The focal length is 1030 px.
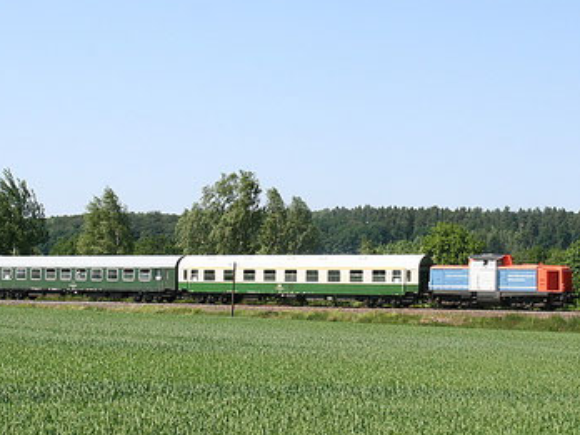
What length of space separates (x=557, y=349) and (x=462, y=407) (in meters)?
22.6

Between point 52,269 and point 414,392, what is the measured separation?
202 ft

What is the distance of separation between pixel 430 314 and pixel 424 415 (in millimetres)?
42532

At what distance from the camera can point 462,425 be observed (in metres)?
15.7

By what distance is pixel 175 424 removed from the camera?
15.0 metres

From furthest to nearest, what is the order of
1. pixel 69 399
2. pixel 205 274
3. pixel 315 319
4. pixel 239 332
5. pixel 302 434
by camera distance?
1. pixel 205 274
2. pixel 315 319
3. pixel 239 332
4. pixel 69 399
5. pixel 302 434

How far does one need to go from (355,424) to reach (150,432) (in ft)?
10.7

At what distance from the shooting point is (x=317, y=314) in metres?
62.0

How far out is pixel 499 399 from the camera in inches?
782

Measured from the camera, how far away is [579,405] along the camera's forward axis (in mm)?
19129

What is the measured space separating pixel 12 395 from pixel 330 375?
8.41m

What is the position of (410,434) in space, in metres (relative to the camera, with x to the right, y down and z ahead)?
(1.72, 3.09, 14.64)

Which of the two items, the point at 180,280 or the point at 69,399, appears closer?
the point at 69,399

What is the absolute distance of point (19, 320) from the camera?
167 ft

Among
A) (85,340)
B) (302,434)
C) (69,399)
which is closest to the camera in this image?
(302,434)

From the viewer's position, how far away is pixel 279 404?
18.0 metres

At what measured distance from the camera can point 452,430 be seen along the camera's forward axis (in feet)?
49.6

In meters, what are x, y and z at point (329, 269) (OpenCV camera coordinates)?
(2.60, 3.43, 68.10)

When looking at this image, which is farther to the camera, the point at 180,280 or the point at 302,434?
the point at 180,280

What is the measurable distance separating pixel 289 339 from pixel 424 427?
1019 inches

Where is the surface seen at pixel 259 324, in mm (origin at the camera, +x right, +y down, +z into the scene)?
(-1625, 5641, 54377)

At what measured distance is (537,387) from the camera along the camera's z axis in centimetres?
2283

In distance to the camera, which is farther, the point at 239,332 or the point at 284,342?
the point at 239,332
